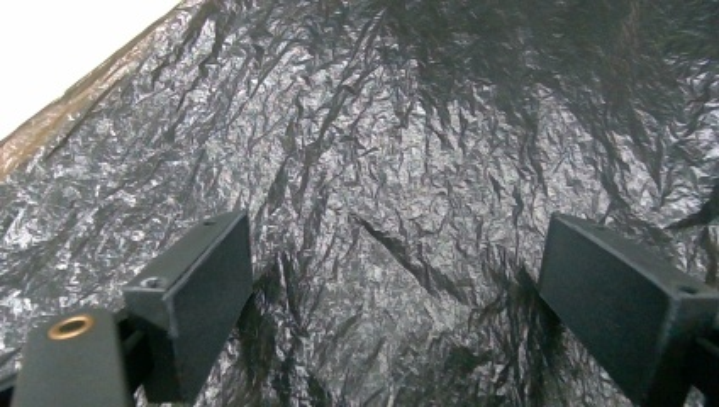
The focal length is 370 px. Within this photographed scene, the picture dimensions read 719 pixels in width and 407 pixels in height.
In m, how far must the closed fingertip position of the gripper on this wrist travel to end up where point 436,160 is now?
0.027

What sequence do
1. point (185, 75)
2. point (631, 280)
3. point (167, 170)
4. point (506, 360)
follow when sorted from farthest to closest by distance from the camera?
point (185, 75) → point (167, 170) → point (506, 360) → point (631, 280)

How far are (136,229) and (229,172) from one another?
31 millimetres

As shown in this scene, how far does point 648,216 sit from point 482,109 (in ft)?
0.199

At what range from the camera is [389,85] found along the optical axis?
0.445 ft

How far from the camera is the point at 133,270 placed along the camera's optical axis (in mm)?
101

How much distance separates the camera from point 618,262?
0.066 m

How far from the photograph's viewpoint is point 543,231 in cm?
10.8

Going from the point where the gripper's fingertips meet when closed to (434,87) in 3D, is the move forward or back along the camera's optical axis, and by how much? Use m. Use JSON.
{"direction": "forward", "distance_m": 0.023}

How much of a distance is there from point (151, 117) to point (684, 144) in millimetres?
181

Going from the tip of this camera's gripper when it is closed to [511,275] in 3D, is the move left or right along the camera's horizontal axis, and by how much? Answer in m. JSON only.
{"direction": "right", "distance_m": 0.033}

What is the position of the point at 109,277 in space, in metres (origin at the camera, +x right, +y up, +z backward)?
(-0.068, -0.020, -0.100)

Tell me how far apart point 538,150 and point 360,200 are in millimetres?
62

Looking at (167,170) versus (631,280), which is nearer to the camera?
(631,280)

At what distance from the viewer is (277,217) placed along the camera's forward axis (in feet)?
0.360

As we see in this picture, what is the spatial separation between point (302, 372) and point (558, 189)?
0.303ft

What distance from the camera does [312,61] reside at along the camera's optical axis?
141mm

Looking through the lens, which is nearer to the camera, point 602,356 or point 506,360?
point 602,356

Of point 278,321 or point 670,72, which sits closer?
point 278,321

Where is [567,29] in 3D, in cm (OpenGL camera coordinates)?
(8.6, 7.2, -15.2)

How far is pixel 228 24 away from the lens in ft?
0.497

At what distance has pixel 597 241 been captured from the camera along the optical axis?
0.071 meters

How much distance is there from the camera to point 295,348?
0.093 m

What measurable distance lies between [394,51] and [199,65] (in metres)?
0.075

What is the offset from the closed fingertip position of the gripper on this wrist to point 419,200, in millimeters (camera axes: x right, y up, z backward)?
(10, 7, 0)

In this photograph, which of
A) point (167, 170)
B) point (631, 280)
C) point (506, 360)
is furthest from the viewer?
point (167, 170)

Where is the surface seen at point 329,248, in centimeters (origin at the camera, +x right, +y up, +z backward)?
(-0.8, -1.3, -10.5)
